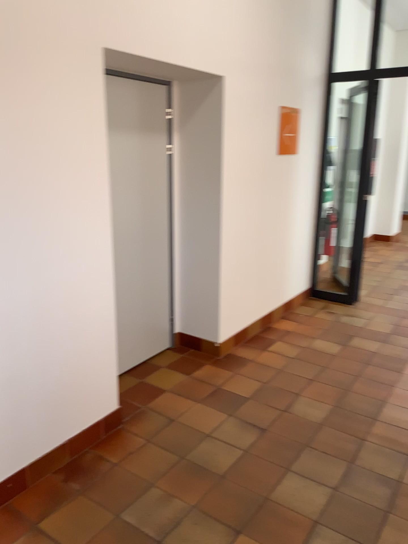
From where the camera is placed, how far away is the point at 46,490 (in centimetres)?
218

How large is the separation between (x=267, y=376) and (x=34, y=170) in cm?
219

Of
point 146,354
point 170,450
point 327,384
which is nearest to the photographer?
point 170,450

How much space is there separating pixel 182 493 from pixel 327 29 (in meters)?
4.31

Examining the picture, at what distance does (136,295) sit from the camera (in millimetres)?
3350

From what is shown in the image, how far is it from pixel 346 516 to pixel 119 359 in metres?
1.84

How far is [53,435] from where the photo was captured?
233 centimetres

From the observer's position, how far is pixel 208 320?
3646mm

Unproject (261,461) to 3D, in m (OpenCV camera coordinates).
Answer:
(0.31, 1.05, 2.42)

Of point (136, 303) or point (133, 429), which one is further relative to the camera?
point (136, 303)

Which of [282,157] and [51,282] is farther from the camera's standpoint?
[282,157]

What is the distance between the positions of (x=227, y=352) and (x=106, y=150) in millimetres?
1858

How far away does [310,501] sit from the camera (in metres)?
2.14

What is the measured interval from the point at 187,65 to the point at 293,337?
2.42 metres

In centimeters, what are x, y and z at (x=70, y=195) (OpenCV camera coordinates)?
(-65, -34, 219)

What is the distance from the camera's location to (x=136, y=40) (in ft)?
7.79

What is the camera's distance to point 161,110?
328 centimetres

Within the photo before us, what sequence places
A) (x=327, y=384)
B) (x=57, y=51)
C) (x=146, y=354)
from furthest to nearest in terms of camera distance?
(x=146, y=354), (x=327, y=384), (x=57, y=51)

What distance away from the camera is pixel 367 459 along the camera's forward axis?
2.44m

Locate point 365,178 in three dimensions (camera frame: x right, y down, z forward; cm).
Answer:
(169, -91, 468)

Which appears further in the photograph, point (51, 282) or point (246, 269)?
point (246, 269)

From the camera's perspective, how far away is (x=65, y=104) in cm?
209

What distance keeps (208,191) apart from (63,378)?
1723 millimetres
